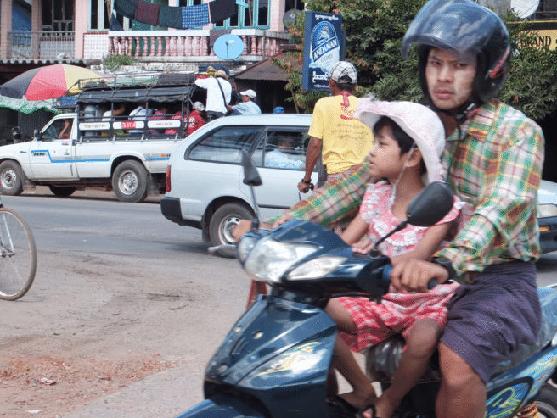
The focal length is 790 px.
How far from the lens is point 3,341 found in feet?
17.7

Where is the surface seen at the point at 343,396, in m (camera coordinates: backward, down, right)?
(-2.59, 0.61, 0.21)

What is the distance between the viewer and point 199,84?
51.7 ft

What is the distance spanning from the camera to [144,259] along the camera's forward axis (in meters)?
8.99

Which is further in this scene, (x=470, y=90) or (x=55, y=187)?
(x=55, y=187)

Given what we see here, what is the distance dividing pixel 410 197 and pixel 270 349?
2.68 ft

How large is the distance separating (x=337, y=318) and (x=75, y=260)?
6.72 meters

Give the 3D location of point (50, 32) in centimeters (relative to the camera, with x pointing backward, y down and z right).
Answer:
(-2931, -648, -837)

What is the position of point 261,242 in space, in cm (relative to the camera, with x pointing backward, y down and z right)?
(-227, 10, -5)

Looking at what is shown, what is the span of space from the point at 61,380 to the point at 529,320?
9.79 feet

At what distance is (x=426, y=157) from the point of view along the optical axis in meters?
2.54

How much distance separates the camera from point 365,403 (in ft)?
8.46

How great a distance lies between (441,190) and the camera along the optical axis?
2.16 metres

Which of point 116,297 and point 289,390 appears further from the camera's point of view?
point 116,297

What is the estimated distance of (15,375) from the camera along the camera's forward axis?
4663 mm

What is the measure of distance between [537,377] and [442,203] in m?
0.90

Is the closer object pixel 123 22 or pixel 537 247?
pixel 537 247

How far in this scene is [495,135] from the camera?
2599 mm

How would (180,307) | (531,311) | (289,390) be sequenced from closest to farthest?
(289,390), (531,311), (180,307)

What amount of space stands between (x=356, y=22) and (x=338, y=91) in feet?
35.3

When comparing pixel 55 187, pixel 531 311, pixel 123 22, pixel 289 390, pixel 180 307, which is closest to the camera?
pixel 289 390

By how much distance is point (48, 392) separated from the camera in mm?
4387

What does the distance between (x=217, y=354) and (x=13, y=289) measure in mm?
4790
